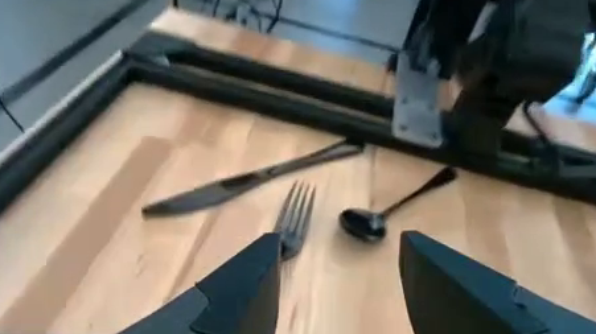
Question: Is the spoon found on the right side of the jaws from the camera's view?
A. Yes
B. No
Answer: A

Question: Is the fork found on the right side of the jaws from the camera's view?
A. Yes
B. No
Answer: B

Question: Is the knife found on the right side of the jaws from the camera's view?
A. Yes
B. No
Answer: B

